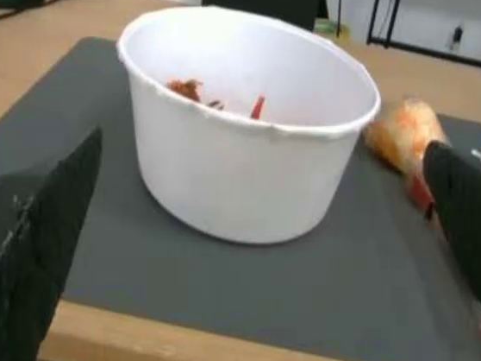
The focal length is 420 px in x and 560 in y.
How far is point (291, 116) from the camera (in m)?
0.450
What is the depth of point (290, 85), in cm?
45.9
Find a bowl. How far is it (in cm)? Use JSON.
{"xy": [242, 178], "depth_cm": 31.7}
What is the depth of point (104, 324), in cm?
27.5
